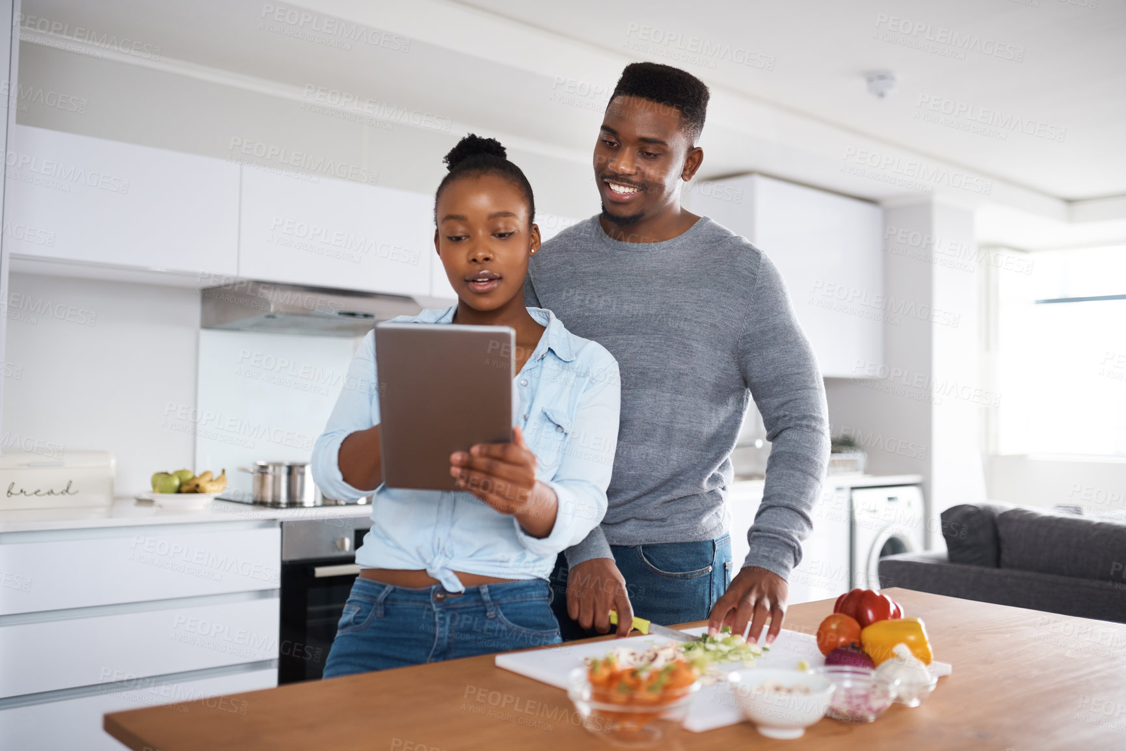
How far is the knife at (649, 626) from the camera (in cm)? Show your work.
Opposite edges: (608, 613), (699, 640)
Physical size across the line of sight: about 12.6 cm
Size in the image = sqrt((699 - 608)^2 + (640 - 613)^2) = 95 px
Focal length: about 940 px
Distance = focal length * physical size / size in the image = 940 * 12.6 / 95 = 124.7 cm
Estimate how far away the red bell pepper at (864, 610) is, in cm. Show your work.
Opposite edges: (847, 592), (899, 618)
Physical size across the line of sight: about 7.5 cm
Size in the image = sqrt((899 - 847)^2 + (618 - 592)^2) = 58 px
Distance = focal length * physical size / size in the image = 940 * 7.5 / 58 = 121.6 cm
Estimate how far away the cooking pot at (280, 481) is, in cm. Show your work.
Opposite edges: (238, 470), (311, 473)
Physical size across the line of sight: about 24.4 cm
Size in the image = sqrt((311 - 238)^2 + (473 - 470)^2) = 73 px
Distance = focal length * physical size / size in the image = 940 * 24.4 / 73 = 314.2 cm
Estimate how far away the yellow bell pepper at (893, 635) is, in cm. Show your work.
Opposite edges: (861, 641), (928, 641)
Physical size across the line of sight: about 8.2 cm
Size in the image = 928 - 861 = 67 px
Distance = focal length * physical size / size in the image = 940 * 8.2 / 67 = 115.0 cm
